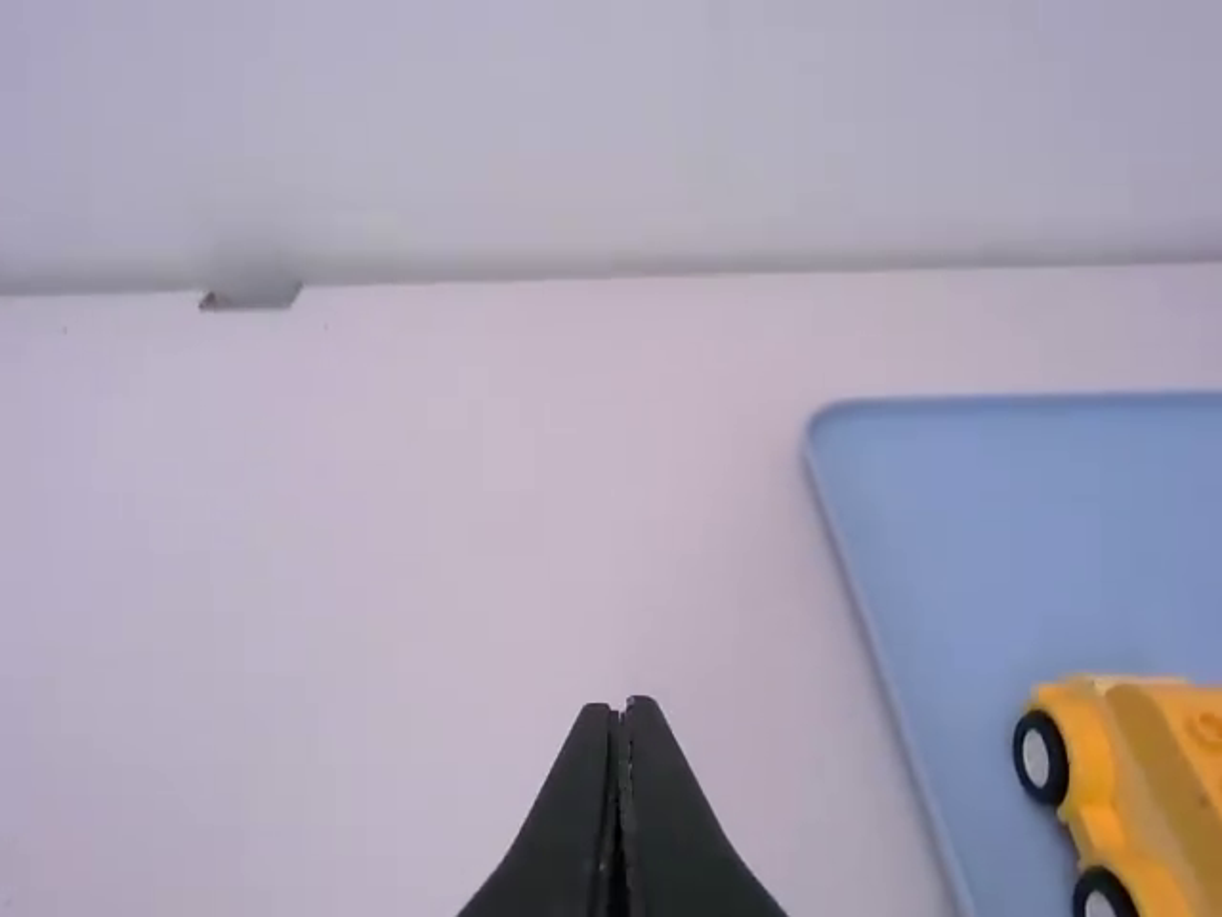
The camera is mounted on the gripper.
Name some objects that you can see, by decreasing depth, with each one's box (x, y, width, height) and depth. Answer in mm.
1. blue tray: [808, 394, 414, 523]; 326 mm
2. yellow toy car: [1012, 676, 210, 241]; 210 mm

